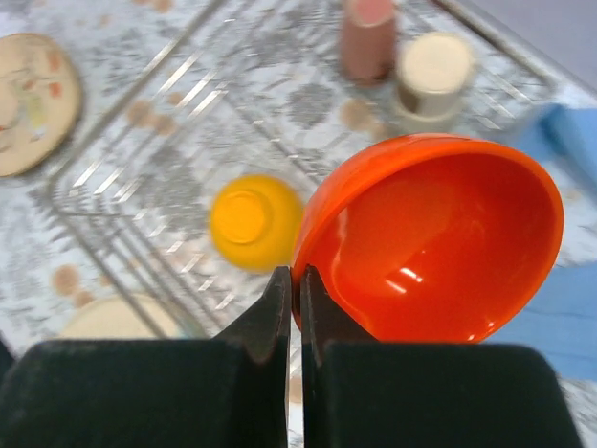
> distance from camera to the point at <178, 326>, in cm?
The point at <178, 326> sits about 43.9 centimetres away.
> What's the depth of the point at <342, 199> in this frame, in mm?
I'd say 121 millimetres.
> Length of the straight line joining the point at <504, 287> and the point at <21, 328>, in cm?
roughly 56.6 centimetres
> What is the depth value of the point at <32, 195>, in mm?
512 millimetres, roughly.
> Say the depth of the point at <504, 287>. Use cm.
Approximately 16.8 centimetres.
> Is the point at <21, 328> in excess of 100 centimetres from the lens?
no
